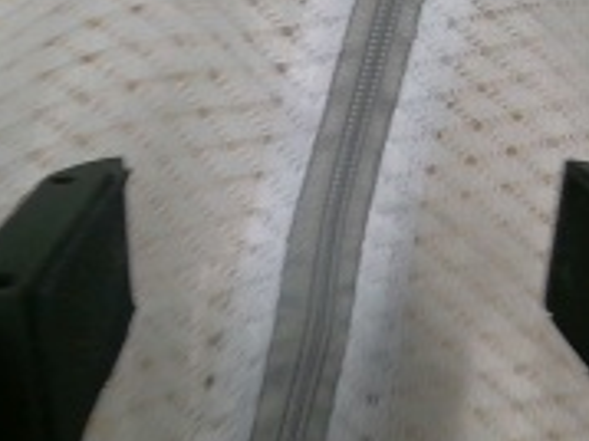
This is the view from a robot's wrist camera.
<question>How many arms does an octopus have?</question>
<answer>Eight arms</answer>
<question>Report the depth value at the spot at x=465, y=222. A rough figure will do.</question>
<answer>The depth of the spot at x=465, y=222 is 13 centimeters.</answer>
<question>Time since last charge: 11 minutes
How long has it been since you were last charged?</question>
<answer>It has been 11 minutes since my last charge.</answer>
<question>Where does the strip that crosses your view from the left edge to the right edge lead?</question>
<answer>It runs top to bottom, not left to right.</answer>
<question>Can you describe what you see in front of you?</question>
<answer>I see a pale, textured fabric with a pattern of small brownish marks. A grey zipper runs down the middle at a slight slant, and my gripper's two dark jaws show at the left and right edges.</answer>
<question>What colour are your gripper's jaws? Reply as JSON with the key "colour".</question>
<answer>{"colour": "black"}</answer>
